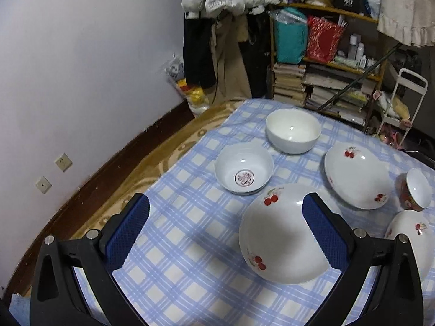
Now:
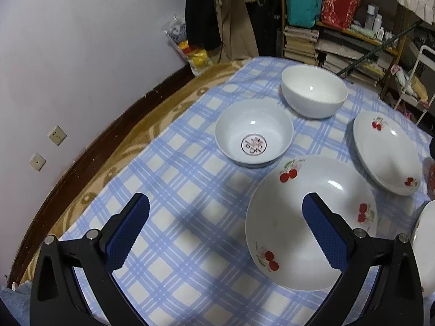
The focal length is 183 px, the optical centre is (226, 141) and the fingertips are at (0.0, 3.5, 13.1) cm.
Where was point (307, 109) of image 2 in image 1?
[286, 147]
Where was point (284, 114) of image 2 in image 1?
[267, 154]
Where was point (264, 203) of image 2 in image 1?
[253, 221]
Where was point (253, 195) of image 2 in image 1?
[243, 215]
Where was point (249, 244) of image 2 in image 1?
[242, 250]
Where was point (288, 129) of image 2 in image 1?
[270, 165]
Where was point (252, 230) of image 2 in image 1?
[244, 241]
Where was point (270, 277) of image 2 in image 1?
[260, 275]
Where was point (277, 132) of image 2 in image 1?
[262, 168]
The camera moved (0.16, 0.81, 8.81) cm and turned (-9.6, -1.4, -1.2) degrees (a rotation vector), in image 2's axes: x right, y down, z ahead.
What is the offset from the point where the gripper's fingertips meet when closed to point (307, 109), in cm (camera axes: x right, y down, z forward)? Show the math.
Same point in image 1: (286, 147)
Lens distortion: too large to triangulate
Estimated depth: about 28.9 cm
Right of the camera: about 13.8 cm
Down from the camera: about -5.5 cm
Offset = (right, down, depth) - fingertips = (13.8, -5.5, 28.9) - (0.0, 3.5, 13.1) = (13.8, -9.0, 15.8) cm
Between the fingers? no
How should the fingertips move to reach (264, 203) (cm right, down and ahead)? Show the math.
Same point in image 1: (253, 221)
Lens distortion: too large to triangulate
Estimated depth: about 22.6 cm
Right of the camera: about 5.0 cm
Down from the camera: about 8.2 cm
Offset = (right, down, depth) - fingertips = (5.0, 8.2, 22.6) - (0.0, 3.5, 13.1) = (5.0, 4.7, 9.5) cm
Between the fingers? no
